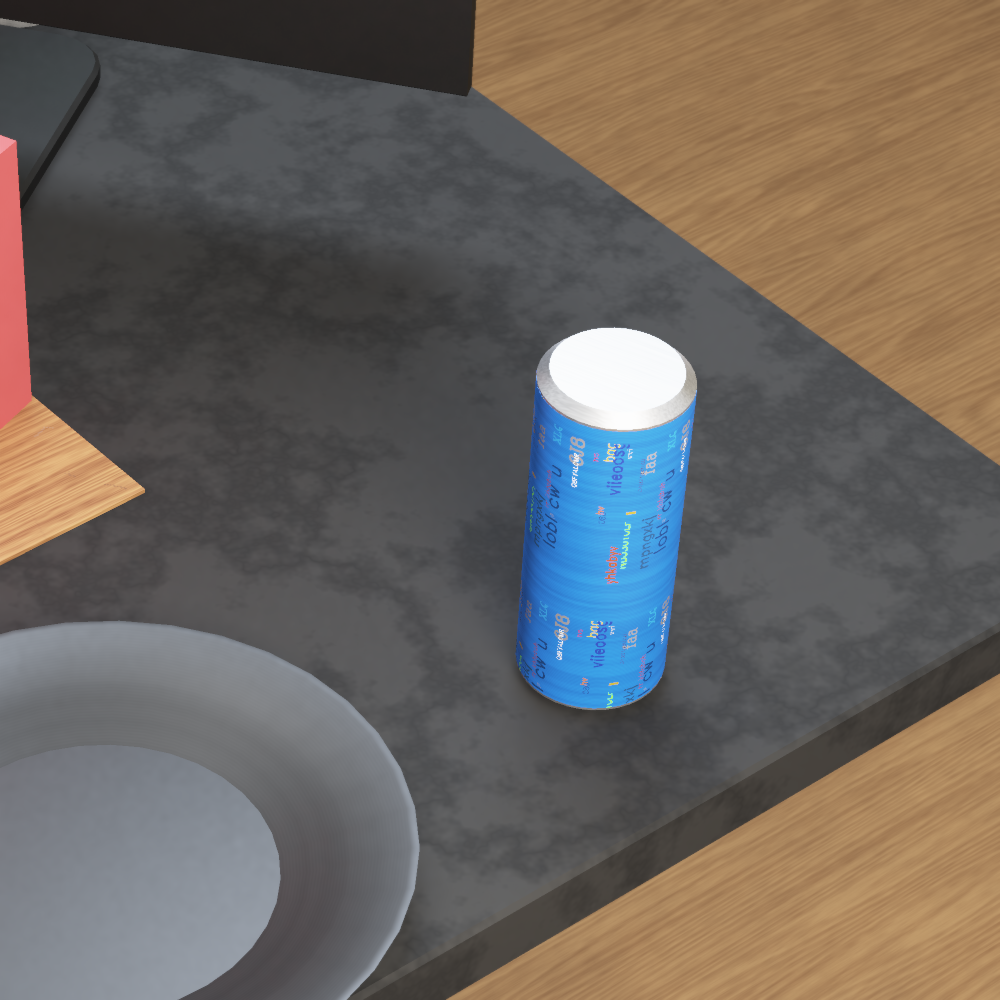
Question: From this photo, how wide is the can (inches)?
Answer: Something like 2.0 inches.

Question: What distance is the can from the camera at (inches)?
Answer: Roughly 40.3 inches from the viewpoint.

